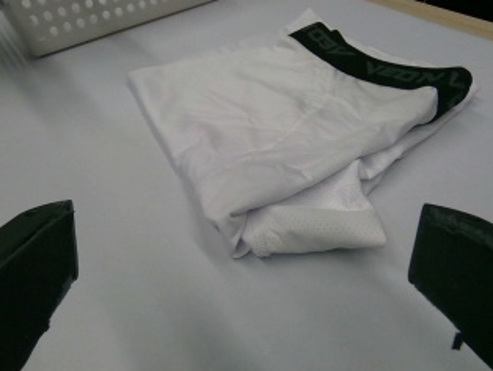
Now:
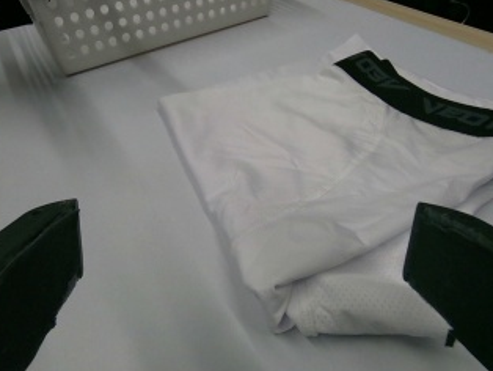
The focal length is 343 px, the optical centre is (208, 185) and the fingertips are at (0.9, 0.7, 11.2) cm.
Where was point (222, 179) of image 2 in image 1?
[186, 138]
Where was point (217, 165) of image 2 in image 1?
[182, 127]
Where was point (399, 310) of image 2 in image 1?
[334, 226]
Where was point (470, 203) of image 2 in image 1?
[399, 145]
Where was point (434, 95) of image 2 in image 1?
[375, 58]
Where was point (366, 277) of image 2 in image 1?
[310, 206]
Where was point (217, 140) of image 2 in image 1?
[182, 107]
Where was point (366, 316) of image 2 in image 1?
[308, 234]
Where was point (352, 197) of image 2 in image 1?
[300, 145]
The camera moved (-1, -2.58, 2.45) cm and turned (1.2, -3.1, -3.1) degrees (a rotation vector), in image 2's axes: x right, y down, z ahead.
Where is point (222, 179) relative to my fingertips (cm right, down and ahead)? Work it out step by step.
Match in image 1: (186, 138)
Lens distortion: small
With the camera's turn undone = (186, 138) rotated by (-1.2, 3.1, 3.1) degrees = (207, 145)
Shift in y = 145 - 179 = -34 px
Pixels from centre = 145 - 185 = -40 px
Depth = (focal length * move down - pixels from centre * move ahead) / shift = (343 * (-2.58) - (-40) * 2.45) / (-34) = (-884.94 - (-98)) / (-34) = -786.94 / (-34) = 23.1 cm
Right of the camera = (x - centre x) * depth / focal length = (222 - 208) * 23.1 / 343 = 0.9 cm
Down from the camera = (y - centre y) * depth / focal length = (179 - 185) * 23.1 / 343 = -0.4 cm
Offset = (right, down, depth) - fingertips = (0.9, -0.4, 23.1) - (0.9, 0.7, 11.2) = (0.0, -1.1, 11.9) cm
Between the fingers? no
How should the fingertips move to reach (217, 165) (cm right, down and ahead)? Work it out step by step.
Match in image 1: (182, 127)
Lens distortion: small
With the camera's turn undone = (182, 127) rotated by (-1.2, 3.1, 3.1) degrees = (204, 134)
Shift in y = 134 - 165 = -31 px
Pixels from centre = 134 - 185 = -51 px
Depth = (focal length * move down - pixels from centre * move ahead) / shift = (343 * (-2.58) - (-51) * 2.45) / (-31) = (-884.94 - (-124.95)) / (-31) = -759.99 / (-31) = 24.5 cm
Right of the camera = (x - centre x) * depth / focal length = (217 - 208) * 24.5 / 343 = 0.6 cm
Down from the camera = (y - centre y) * depth / focal length = (165 - 185) * 24.5 / 343 = -1.4 cm
Offset = (right, down, depth) - fingertips = (0.6, -1.4, 24.5) - (0.9, 0.7, 11.2) = (-0.3, -2.1, 13.3) cm
Between the fingers? no
